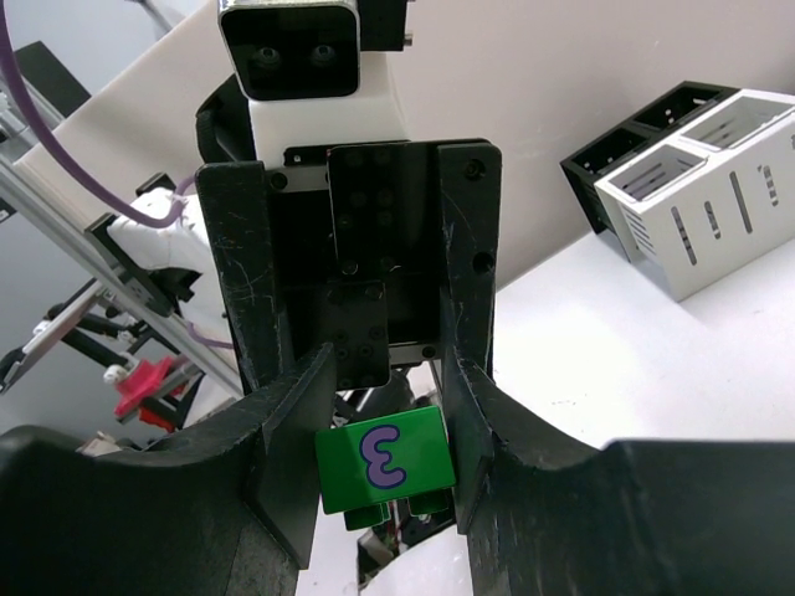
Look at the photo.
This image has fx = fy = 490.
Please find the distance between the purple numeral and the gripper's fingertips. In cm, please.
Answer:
3.5 cm
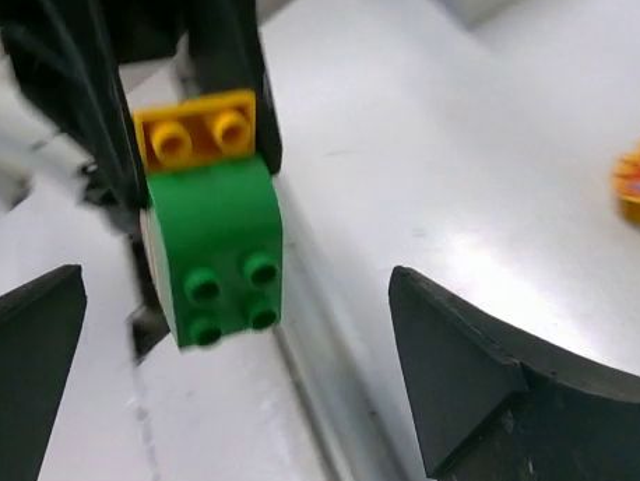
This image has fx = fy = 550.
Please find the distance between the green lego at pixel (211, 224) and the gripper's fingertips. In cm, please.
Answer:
1.9 cm
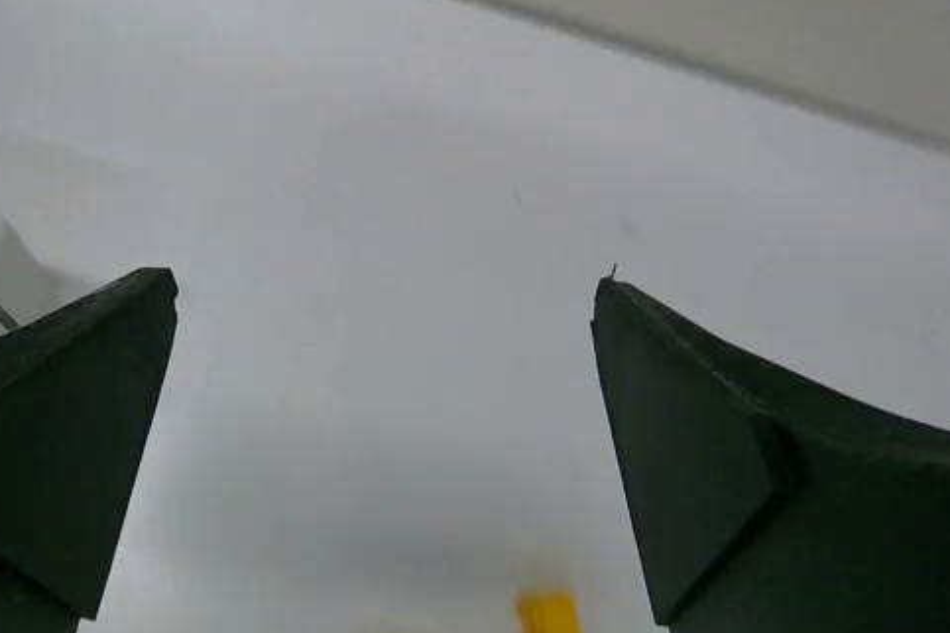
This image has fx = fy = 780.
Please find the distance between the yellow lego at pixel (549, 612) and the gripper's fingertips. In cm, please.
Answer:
32.5 cm
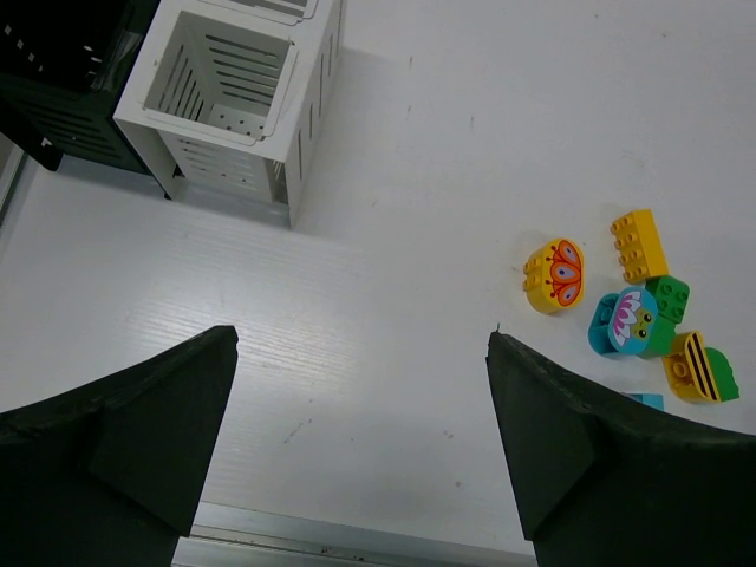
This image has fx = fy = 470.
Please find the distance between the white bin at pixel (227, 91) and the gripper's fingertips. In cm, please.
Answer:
31.1 cm
